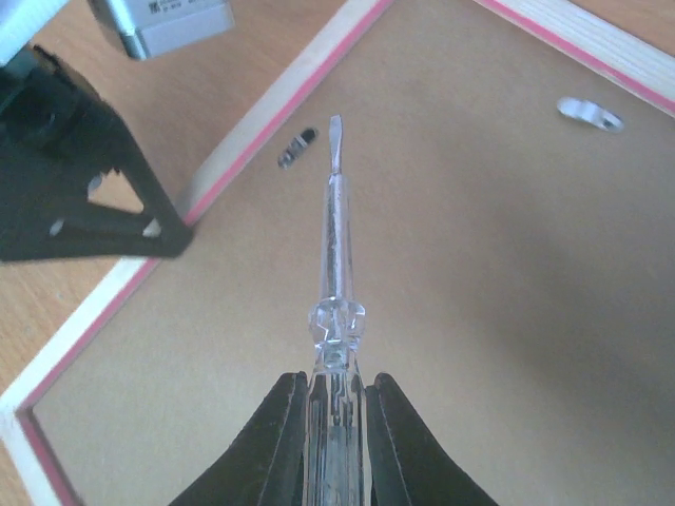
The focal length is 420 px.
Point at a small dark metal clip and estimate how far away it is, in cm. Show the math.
Position in the image: (297, 148)
Edges: (280, 167), (313, 128)
Span in pixels = √((313 - 280)² + (167 - 128)²) = 51 px
Physical span ≈ 2.6 cm
Distance from the camera = focal length × physical span / span in pixels = 420 × 2.6 / 51 = 21.4 cm
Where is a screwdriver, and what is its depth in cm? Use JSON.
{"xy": [335, 253], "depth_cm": 10.6}
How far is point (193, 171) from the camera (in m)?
0.232
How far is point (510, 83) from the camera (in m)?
0.186
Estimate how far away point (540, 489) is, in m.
0.155
